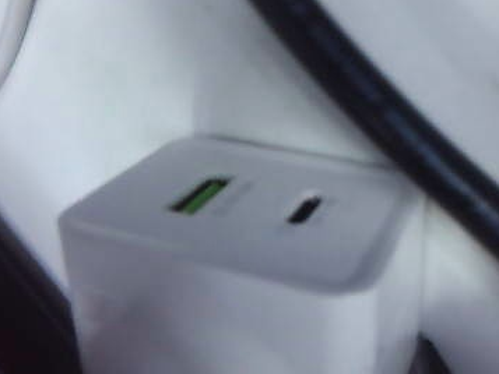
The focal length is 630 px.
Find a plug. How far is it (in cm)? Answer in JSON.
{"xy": [245, 277], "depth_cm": 6.9}
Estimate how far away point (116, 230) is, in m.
0.08
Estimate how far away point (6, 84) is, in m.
0.13
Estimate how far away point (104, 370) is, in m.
0.08
